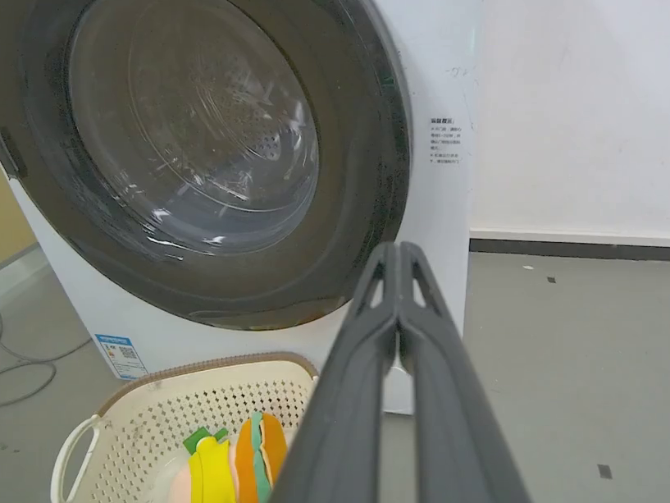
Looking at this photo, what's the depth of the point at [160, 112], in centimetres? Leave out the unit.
50.4
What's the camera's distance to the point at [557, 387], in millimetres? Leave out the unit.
657
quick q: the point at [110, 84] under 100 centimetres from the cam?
yes
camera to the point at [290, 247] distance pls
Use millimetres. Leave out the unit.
480
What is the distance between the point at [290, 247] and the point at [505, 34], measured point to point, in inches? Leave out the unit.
24.3
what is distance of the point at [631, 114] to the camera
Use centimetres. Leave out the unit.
73.0
